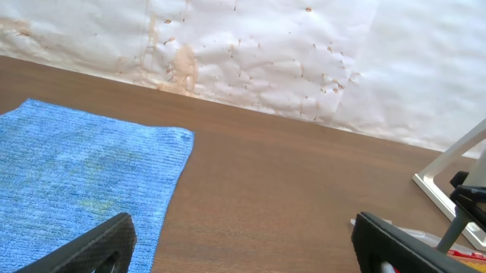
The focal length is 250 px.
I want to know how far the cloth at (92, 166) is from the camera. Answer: 12.9 inches
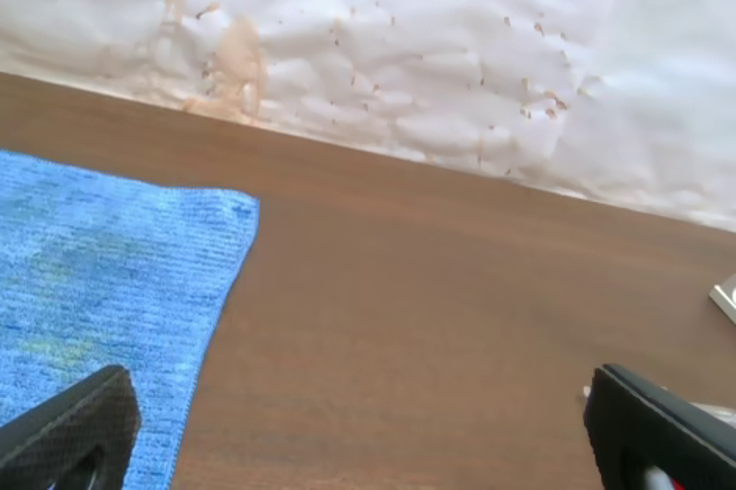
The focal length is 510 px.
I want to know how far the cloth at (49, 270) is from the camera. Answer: 12.9 inches
